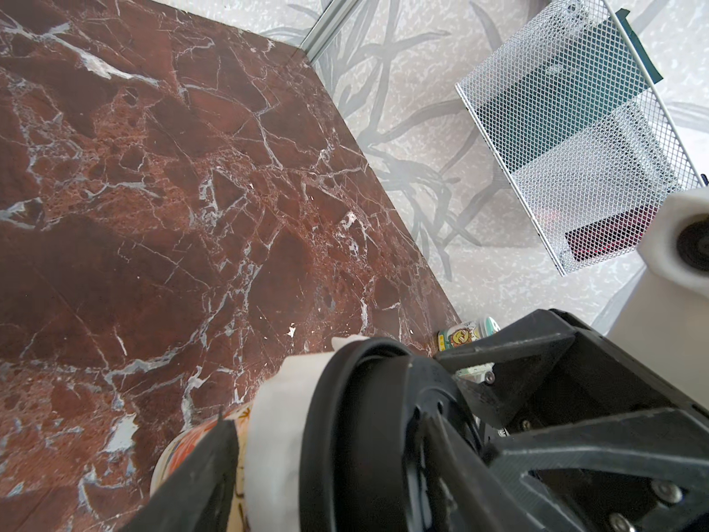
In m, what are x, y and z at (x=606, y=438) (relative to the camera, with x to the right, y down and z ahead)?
(0.085, 0.055, 0.110)

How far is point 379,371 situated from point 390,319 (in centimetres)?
36.7

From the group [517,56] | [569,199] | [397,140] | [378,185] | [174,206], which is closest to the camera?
[174,206]

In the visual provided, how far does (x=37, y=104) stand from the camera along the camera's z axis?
203mm

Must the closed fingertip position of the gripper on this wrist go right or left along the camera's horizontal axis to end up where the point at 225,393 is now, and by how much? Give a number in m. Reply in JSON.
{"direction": "left", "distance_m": 0.095}

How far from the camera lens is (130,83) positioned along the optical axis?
271 millimetres

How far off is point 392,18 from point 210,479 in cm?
72.9

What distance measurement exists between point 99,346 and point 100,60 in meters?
0.25

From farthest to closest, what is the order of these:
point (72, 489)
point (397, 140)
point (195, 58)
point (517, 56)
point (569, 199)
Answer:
point (397, 140), point (569, 199), point (517, 56), point (195, 58), point (72, 489)

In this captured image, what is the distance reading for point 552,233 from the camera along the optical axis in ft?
1.69

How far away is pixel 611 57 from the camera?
0.43 meters

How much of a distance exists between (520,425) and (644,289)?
88 millimetres

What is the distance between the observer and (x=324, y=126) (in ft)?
1.79

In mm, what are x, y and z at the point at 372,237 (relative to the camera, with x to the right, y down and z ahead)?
(29, -45, 516)

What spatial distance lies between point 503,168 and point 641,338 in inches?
15.93

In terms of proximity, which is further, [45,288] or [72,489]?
[45,288]

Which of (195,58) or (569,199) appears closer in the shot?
(195,58)

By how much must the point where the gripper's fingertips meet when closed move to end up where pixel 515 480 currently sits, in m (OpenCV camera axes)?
(0.064, 0.020, 0.015)

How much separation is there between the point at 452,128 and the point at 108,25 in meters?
0.56

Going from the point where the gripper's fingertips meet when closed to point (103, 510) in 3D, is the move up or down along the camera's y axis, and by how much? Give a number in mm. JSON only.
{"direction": "down", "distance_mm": 78}

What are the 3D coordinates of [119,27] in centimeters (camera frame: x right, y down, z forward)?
(-24.3, -23.0, 28.6)

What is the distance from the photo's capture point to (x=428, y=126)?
24.79 inches

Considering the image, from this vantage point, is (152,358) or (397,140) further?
(397,140)

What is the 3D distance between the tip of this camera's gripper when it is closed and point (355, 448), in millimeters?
19

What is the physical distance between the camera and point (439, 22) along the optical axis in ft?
1.85

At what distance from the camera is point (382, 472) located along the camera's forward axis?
0.07 m

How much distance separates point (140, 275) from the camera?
0.21m
